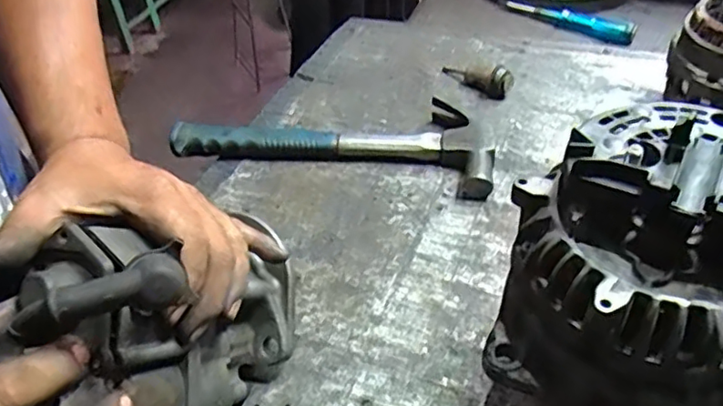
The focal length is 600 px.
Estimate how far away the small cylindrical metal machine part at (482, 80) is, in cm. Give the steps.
Edge pixels: (444, 66), (504, 99)
True size across the view ≈ 7.9 cm
Size in pixels = √((504 − 444)² + (99 − 66)²) = 68 px
Depth = focal length × true size / size in pixels = 600 × 7.9 / 68 = 69.7 cm
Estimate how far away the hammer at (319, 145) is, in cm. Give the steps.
Edge pixels: (174, 124), (492, 173)
True size across the view ≈ 33.5 cm
Size in pixels = √((492 − 174)² + (173 − 124)²) = 322 px
Depth = focal length × true size / size in pixels = 600 × 33.5 / 322 = 62.4 cm
